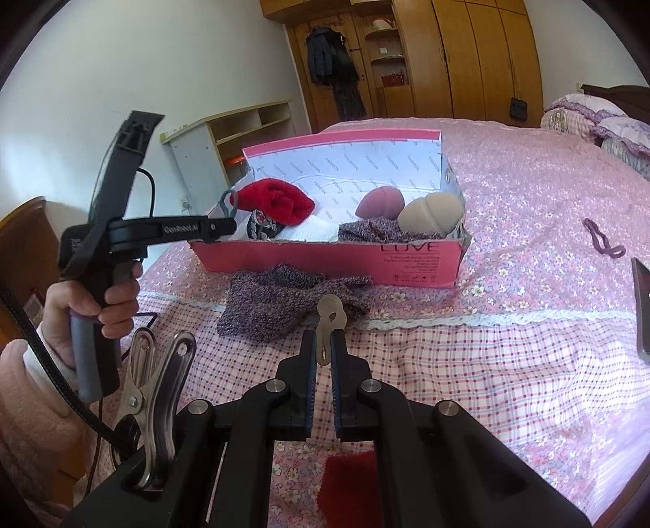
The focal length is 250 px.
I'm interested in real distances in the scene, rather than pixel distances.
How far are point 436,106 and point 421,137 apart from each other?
8.911 feet

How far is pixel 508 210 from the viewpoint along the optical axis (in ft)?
0.769

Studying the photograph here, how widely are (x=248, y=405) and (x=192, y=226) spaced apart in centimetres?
14.2

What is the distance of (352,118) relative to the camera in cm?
286.7

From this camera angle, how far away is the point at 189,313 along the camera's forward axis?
0.242m

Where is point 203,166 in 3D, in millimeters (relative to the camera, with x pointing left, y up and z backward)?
(712, 616, -1244)

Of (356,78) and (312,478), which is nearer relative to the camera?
(312,478)

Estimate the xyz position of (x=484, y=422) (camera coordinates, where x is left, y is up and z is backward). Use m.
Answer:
(-0.096, -0.091, -0.107)

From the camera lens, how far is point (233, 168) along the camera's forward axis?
1.484 m

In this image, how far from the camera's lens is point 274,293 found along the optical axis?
19.5 cm

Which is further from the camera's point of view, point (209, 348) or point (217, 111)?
point (217, 111)

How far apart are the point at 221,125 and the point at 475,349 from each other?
1793mm

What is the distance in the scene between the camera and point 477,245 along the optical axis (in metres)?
0.209

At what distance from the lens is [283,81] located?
2.334 metres

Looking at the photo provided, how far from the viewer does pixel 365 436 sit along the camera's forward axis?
63 millimetres

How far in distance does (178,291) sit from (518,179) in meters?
0.553

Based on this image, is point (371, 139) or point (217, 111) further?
point (217, 111)
